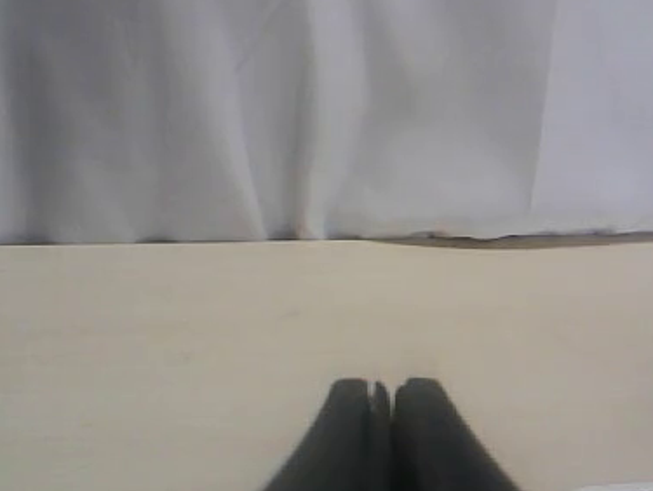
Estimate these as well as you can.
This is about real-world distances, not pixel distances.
[request] Between the spot at [131, 204] and the spot at [190, 378], how far is it?
[reply] Close to 0.206 metres.
[request] Between the spot at [523, 255] and the spot at [518, 25], how far is it?
[reply] Close to 0.179 metres.
[request] Between the spot at [626, 321] and the spot at [185, 199], how far is it?
[reply] Close to 0.345 metres.
[request] In this photo, does the spot at [626, 321] lie less than 0.25 metres from the point the shot was taken from? Answer yes or no.
[reply] No.
[request] So which is further, the spot at [190, 378] or the spot at [518, 25]?
[reply] The spot at [518, 25].
[request] Depth estimate for the spot at [131, 204], please.
[reply] Roughly 0.684 metres from the viewpoint.
[request] What's the camera depth reading for the spot at [54, 234]?
[reply] It's roughly 0.691 metres from the lens.
